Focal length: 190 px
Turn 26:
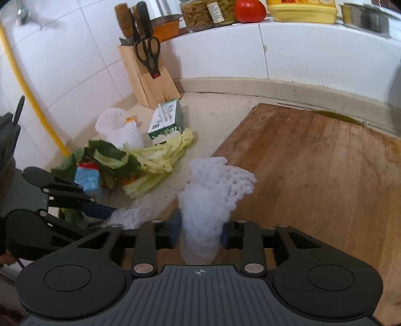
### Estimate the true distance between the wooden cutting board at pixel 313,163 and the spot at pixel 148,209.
Roughly 22.2 cm.

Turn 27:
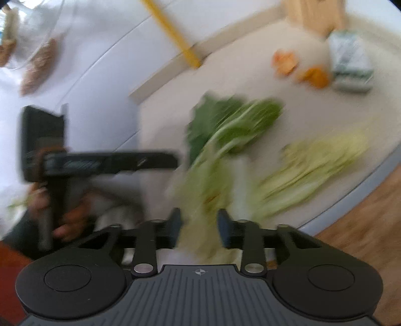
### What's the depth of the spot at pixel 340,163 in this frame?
Roughly 15.5 cm.

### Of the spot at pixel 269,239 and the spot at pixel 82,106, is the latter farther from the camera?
Yes.

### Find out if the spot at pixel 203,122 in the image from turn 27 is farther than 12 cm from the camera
Yes.

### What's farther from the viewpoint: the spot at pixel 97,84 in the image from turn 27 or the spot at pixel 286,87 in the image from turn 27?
The spot at pixel 97,84 in the image from turn 27.

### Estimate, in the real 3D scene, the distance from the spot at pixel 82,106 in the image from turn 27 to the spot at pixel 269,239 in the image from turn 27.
Roughly 54.9 cm.

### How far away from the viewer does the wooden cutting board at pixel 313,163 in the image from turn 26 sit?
Roughly 19.4 cm.

